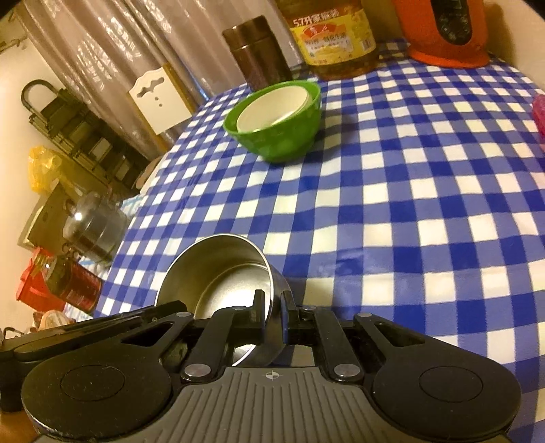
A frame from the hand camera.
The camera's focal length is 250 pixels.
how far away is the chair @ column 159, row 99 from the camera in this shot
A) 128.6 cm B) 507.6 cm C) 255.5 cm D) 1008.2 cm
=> A) 128.6 cm
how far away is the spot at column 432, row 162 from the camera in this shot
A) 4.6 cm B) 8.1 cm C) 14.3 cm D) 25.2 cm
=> D) 25.2 cm
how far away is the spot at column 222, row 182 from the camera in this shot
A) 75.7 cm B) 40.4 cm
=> B) 40.4 cm
